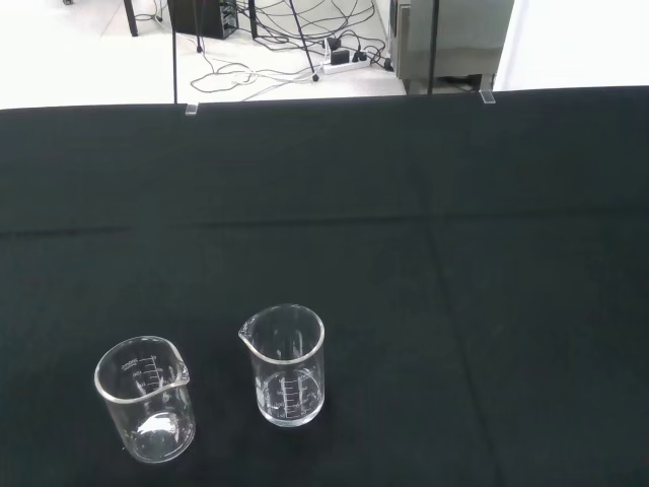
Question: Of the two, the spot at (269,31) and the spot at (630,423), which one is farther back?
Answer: spot at (269,31)

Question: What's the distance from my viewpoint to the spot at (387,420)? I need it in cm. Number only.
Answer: 57.4

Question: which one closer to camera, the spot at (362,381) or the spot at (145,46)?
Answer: spot at (362,381)

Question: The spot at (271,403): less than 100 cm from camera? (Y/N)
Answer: Y.

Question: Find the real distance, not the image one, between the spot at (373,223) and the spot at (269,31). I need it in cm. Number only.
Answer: 237.0

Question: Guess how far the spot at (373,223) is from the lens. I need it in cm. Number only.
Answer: 79.9

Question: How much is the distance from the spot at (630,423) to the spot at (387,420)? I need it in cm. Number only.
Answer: 22.1

